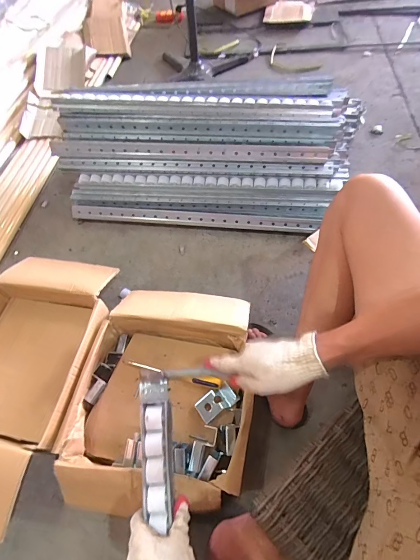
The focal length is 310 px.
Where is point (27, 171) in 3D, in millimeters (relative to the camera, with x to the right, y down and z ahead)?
(-752, -445, 1279)

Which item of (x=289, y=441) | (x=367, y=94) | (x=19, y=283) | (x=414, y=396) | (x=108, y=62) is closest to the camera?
(x=414, y=396)

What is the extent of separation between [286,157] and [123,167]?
0.492 meters

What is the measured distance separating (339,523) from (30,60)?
225.5 cm

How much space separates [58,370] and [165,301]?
0.290 m

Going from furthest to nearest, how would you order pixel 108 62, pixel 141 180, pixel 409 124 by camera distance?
pixel 108 62, pixel 409 124, pixel 141 180

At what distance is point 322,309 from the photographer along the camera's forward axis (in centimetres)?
54.7

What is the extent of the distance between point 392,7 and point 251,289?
7.099 ft

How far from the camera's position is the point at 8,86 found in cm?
155.3

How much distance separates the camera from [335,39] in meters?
1.670

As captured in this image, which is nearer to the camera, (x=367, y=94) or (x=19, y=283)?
(x=19, y=283)

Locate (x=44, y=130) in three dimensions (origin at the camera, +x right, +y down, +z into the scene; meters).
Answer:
(-0.724, -0.653, 1.354)

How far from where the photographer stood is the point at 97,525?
1.978 ft

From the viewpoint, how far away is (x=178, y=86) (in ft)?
3.267

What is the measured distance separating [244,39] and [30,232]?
168.9 cm

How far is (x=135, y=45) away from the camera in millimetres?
2111

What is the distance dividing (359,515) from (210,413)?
11.10 inches

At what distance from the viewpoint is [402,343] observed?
1.252 feet

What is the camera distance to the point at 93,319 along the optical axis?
2.269 feet

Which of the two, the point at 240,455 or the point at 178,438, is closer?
the point at 240,455

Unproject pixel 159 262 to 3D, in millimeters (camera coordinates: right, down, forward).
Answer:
(-149, -53, 918)

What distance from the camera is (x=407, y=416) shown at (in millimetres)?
392

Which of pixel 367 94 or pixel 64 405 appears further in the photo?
pixel 367 94
